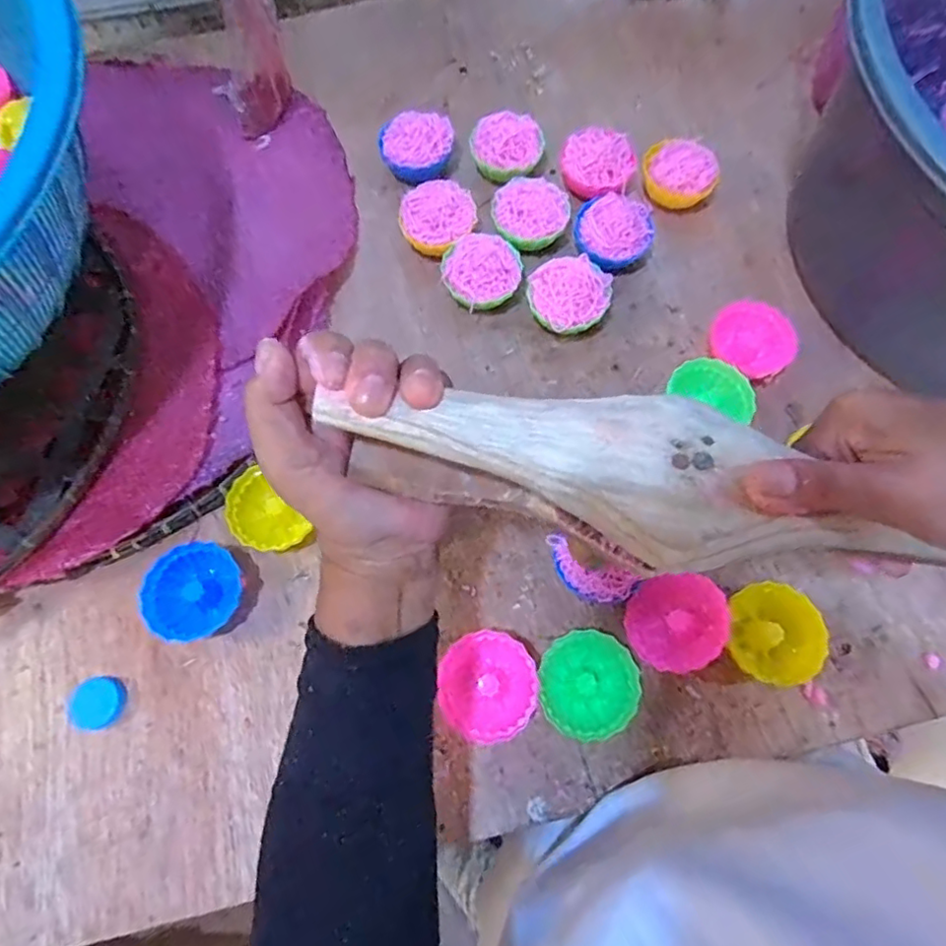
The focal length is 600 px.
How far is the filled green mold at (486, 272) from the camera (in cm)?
47.3
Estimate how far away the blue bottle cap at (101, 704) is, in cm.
38.3
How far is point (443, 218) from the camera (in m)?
0.47
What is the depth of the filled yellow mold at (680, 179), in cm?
50.8
